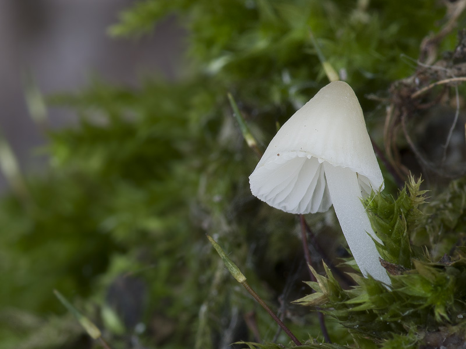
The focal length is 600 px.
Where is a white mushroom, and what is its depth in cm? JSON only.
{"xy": [326, 168], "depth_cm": 6.5}
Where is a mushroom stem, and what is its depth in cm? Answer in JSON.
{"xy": [354, 220], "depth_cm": 6.4}
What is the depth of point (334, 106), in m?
0.060
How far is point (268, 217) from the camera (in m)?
0.087
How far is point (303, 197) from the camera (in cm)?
7.1
